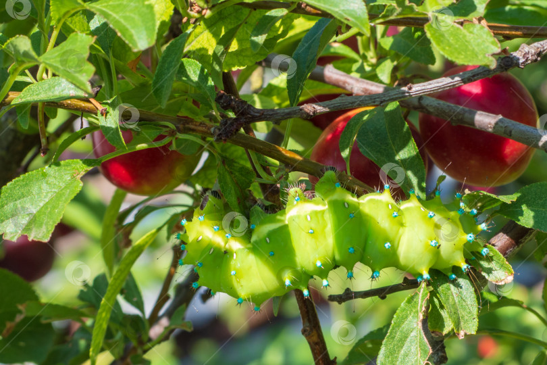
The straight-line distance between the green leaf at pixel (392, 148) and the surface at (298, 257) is 5.1 cm.
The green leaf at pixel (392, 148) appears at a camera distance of 27.3 cm.
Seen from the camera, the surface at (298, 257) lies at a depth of 25.0 cm.
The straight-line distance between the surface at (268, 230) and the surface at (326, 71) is 11.3 cm.
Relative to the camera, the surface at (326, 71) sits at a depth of 34.4 cm.
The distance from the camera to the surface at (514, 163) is 33.2 cm.
